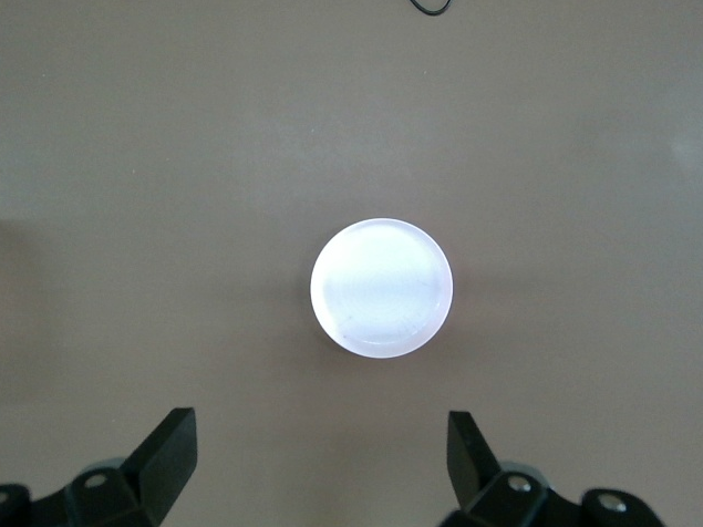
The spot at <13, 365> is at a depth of sixty centimetres.
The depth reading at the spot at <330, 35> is fifty-four centimetres.
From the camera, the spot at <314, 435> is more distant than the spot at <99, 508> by fifty-one centimetres.
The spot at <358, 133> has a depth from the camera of fifty-five centimetres.
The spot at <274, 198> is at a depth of fifty-seven centimetres.
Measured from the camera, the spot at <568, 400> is fifty-nine centimetres away.
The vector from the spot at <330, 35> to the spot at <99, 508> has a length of fifty-six centimetres.
